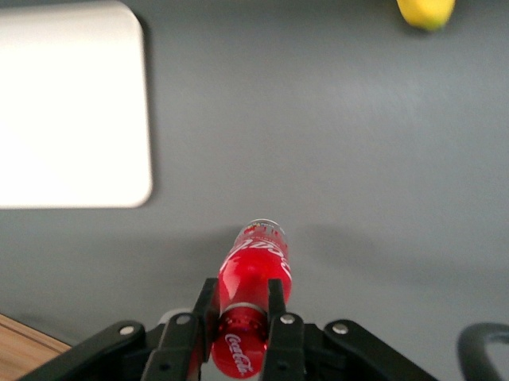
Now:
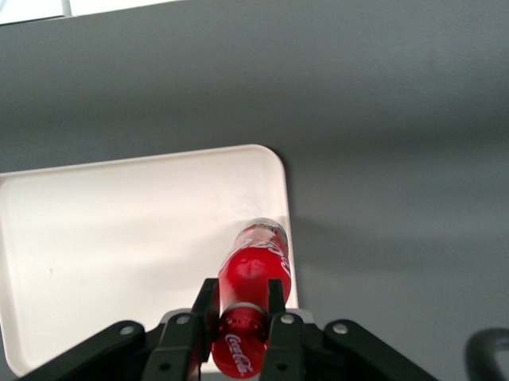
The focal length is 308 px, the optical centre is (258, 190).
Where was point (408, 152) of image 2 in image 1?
[253, 26]
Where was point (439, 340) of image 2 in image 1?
[273, 198]
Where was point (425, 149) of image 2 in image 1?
[268, 24]
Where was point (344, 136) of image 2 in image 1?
[200, 10]
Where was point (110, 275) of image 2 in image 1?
[4, 127]
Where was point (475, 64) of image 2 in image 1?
out of view
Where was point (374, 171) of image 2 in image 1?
[224, 43]
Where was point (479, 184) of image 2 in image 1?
[313, 58]
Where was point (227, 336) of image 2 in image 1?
moved
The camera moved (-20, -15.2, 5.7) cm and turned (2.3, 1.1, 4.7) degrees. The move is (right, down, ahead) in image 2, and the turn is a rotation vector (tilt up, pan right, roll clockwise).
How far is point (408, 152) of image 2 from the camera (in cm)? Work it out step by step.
Same point in image 1: (253, 26)
Lens distortion: small
With the camera's turn undone = (253, 26) rotated by (-2.3, -1.1, -4.7) degrees = (235, 43)
Parallax in x = 235 - 408 = -173 px
Pixels from centre = 235 - 258 = -23 px
Depth = (focal length * move right - pixels from centre * move ahead) / parallax = (308 * (-20) - (-23) * 5.7) / (-173) = (-6160 - (-131.1)) / (-173) = -6028.9 / (-173) = 34.8 cm
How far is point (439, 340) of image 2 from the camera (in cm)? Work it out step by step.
Same point in image 1: (273, 198)
Lens distortion: small
With the camera's turn undone = (273, 198) rotated by (-2.3, -1.1, -4.7) degrees = (268, 209)
Parallax in x = 268 - 439 = -171 px
Pixels from centre = 268 - 258 = 10 px
Depth = (focal length * move right - pixels from centre * move ahead) / parallax = (308 * (-20) - 10 * 5.7) / (-171) = (-6160 - 57) / (-171) = -6217 / (-171) = 36.4 cm
